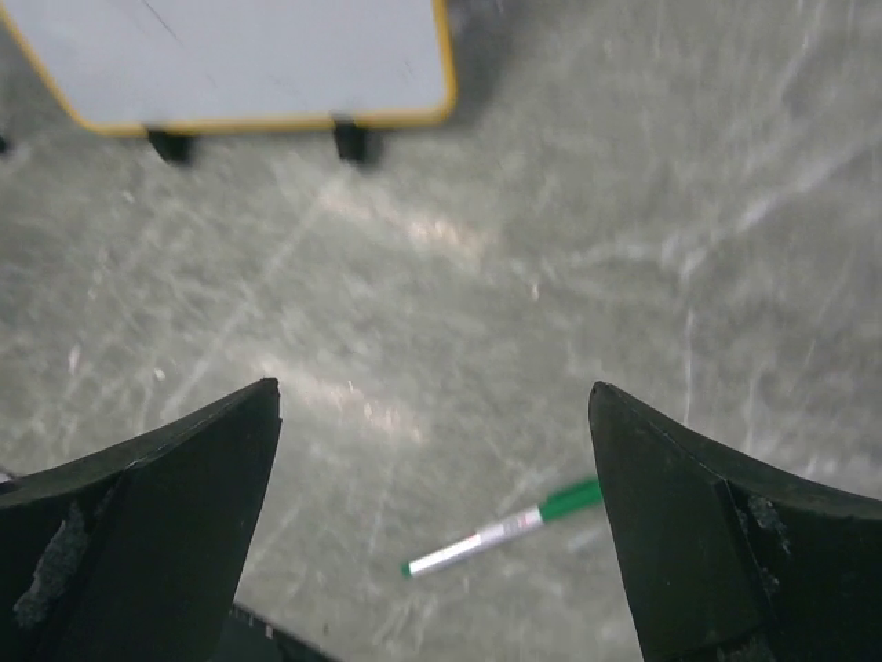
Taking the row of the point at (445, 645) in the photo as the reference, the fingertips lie above it.
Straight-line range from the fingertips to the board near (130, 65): 35.1 centimetres.
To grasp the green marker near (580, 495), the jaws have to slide right.
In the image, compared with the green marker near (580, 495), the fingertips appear higher.
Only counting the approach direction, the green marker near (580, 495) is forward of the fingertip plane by 4.8 centimetres.
